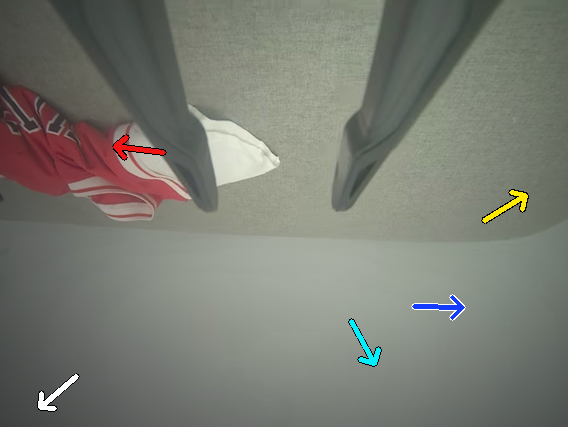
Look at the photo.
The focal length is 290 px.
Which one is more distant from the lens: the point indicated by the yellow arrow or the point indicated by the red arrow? the point indicated by the yellow arrow
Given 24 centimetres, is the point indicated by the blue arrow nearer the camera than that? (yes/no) no
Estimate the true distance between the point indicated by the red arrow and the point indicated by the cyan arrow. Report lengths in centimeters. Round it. 54 centimetres
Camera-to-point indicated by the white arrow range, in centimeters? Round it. 50 centimetres
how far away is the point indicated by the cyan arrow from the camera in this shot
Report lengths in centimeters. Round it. 53 centimetres
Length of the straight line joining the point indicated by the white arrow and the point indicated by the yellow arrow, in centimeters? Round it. 86 centimetres
